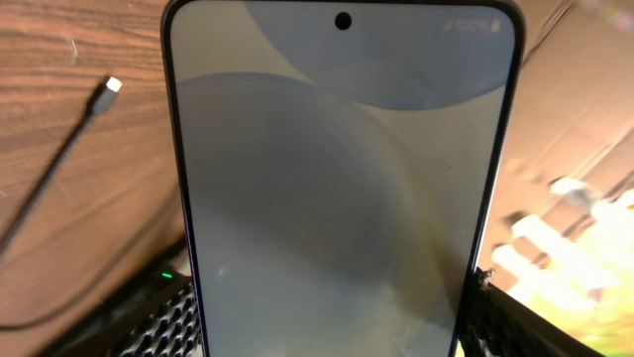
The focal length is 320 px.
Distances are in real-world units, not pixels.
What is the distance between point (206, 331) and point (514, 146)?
94.9 centimetres

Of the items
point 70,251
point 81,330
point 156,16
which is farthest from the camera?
point 81,330

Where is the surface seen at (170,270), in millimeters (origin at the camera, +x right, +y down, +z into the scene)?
(-241, 149, 525)

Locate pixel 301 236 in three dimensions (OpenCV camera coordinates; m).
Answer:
(-0.004, 0.015, 0.085)

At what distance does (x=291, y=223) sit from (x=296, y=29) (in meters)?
0.05

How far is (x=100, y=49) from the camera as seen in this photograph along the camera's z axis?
215 mm

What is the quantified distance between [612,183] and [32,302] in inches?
46.10

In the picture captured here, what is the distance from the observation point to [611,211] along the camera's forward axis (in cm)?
85.4

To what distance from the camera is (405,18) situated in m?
0.07

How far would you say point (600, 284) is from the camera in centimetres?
92.8

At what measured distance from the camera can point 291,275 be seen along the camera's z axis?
0.09 m

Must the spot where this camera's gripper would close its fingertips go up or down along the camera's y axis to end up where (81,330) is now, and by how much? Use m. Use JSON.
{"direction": "down", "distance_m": 0.163}

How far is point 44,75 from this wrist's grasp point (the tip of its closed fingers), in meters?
0.21

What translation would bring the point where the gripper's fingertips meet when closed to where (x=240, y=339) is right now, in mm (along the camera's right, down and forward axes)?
(-23, 15, 3)

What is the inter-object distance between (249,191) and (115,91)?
22.0 centimetres

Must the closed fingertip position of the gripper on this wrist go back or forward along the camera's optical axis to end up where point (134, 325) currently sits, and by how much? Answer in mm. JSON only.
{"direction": "back", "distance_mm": 34}

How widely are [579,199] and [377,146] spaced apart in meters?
1.05

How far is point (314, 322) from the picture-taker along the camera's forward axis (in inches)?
3.73

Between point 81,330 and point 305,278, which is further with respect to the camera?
point 81,330

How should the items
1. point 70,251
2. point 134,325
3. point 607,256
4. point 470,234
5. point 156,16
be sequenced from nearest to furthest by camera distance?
point 134,325, point 470,234, point 156,16, point 70,251, point 607,256

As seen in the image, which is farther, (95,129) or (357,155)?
(95,129)

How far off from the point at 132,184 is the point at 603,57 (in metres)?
0.99

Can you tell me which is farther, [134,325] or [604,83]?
[604,83]

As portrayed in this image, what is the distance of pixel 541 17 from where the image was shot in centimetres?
73.8

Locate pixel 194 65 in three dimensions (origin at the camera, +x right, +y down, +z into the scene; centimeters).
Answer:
(-2.7, -2.5, 7.1)

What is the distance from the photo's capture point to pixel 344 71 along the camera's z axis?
0.07 metres

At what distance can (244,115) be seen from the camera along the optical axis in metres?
0.07
